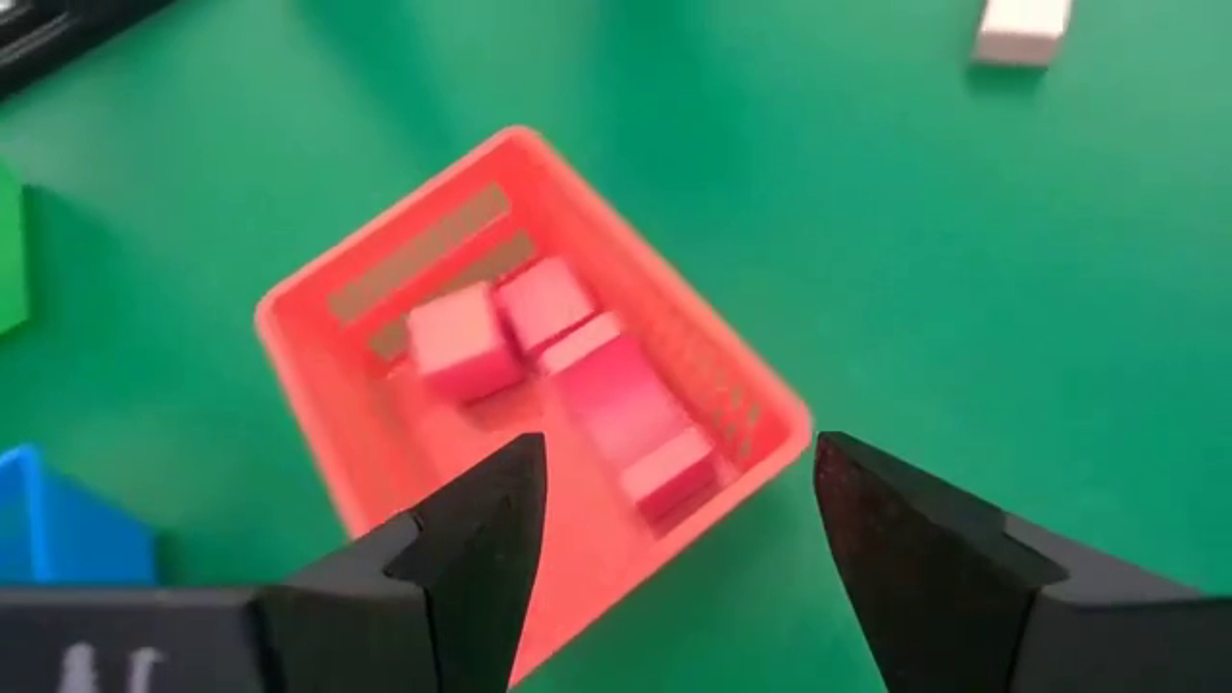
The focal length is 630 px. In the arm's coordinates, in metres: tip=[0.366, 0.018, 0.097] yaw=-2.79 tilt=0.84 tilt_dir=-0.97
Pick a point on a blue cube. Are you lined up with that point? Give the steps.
Blue cube: at (74, 541)
Where the gripper would land if it went straight down: (715, 510)
Offset right in the picture ≈ -0.203 m
Offset up in the picture ≈ -0.001 m
Picture right, in the arm's axes = (cos(yaw), sin(yaw)) = (cos(-2.79), sin(-2.79)) = (-0.939, -0.344)
Picture up, in the arm's axes = (-sin(yaw), cos(yaw)) = (0.344, -0.939)
Move = offset right × picture right + offset up × picture up = -0.203 × (-0.939, -0.344) + (-0.001) × (0.344, -0.939) = (0.190, 0.071) m
Target = tip + move = (0.366, 0.018) + (0.190, 0.071) = (0.556, 0.089) m
Length of the move = √(0.190² + 0.071²) = 0.203 m
Lined up (within 0.02 m)? 0.203 ≥ 0.02, so no
